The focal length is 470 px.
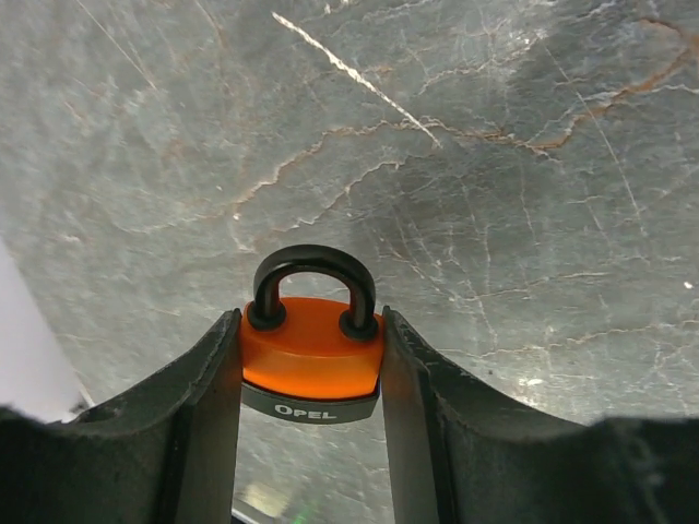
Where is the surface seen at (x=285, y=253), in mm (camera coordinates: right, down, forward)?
(-17, -2, 126)

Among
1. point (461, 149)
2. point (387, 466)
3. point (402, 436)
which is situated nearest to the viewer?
point (402, 436)

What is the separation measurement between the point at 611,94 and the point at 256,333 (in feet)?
0.361

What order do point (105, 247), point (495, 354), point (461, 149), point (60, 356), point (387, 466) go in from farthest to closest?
point (60, 356) → point (105, 247) → point (387, 466) → point (495, 354) → point (461, 149)

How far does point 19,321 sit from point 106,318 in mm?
204

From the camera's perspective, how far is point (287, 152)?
175 mm

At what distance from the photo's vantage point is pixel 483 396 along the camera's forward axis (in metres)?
0.084

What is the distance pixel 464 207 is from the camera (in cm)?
15.0

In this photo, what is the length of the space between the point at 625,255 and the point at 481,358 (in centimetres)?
6.3

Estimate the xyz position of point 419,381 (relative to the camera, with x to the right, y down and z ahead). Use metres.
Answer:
(0.013, 0.023, 0.091)

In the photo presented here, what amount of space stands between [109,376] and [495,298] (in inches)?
14.29

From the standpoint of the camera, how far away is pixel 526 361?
0.165 metres

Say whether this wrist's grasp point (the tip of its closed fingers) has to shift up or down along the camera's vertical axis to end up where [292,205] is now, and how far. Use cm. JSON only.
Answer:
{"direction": "up", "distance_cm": 4.1}

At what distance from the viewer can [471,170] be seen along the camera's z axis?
0.143 metres

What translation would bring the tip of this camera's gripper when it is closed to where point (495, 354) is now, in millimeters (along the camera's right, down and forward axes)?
(63, 14, 22)

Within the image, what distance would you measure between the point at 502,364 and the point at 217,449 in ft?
0.363

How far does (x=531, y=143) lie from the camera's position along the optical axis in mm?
131

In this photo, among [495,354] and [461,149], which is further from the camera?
[495,354]

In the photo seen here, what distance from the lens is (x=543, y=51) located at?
0.119 meters

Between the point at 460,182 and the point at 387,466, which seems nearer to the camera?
the point at 460,182

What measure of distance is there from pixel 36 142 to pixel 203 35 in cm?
17.0

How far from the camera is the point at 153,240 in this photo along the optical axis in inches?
10.06

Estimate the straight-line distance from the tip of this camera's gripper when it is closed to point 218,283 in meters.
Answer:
0.109

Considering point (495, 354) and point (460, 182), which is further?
point (495, 354)

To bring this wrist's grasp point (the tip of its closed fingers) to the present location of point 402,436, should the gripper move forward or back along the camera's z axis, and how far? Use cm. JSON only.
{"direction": "back", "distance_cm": 4.2}

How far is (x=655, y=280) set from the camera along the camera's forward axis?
0.131 metres

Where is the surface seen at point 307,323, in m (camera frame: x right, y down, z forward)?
(-0.013, 0.019, 0.142)
